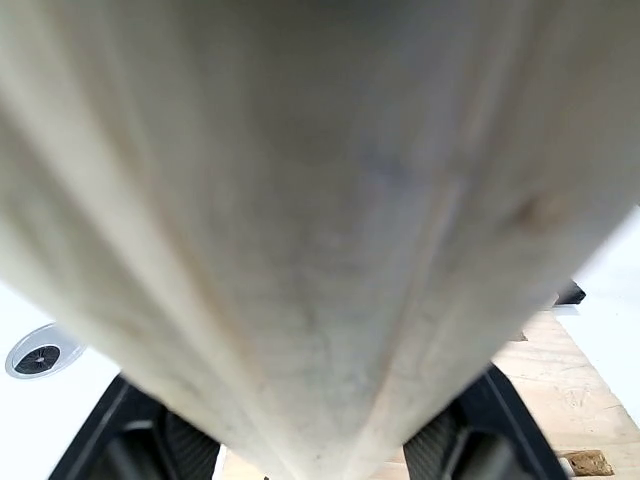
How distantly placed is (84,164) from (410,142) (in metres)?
0.062

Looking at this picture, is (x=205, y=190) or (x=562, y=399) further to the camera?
(x=562, y=399)

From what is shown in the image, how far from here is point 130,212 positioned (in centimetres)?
5.7

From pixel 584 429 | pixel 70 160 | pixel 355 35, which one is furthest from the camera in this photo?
pixel 584 429

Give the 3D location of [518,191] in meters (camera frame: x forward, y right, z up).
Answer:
(0.047, 0.031, 0.011)

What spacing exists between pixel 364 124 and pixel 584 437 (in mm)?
262

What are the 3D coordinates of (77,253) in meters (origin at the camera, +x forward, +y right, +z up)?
(0.069, -0.055, 0.002)

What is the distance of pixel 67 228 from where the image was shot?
0.224ft

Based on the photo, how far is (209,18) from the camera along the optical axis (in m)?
0.043

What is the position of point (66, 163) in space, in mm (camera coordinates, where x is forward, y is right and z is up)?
(63, -52, 20)

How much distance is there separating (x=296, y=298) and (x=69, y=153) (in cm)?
5.6

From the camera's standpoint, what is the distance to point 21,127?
0.066m

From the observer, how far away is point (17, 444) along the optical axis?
185mm

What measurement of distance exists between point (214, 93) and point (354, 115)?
2.1 cm

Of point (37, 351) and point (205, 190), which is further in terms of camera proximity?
point (37, 351)

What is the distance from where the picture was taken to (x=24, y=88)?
6.3 cm

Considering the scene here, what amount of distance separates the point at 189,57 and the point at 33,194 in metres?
0.057

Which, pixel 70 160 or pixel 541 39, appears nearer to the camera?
pixel 541 39

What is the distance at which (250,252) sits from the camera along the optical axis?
0.050 meters

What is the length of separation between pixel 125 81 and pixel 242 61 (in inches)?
0.90

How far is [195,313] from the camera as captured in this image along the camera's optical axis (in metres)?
0.054

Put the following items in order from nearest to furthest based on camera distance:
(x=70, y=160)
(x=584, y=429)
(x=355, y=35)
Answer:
(x=355, y=35)
(x=70, y=160)
(x=584, y=429)

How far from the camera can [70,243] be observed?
0.070m
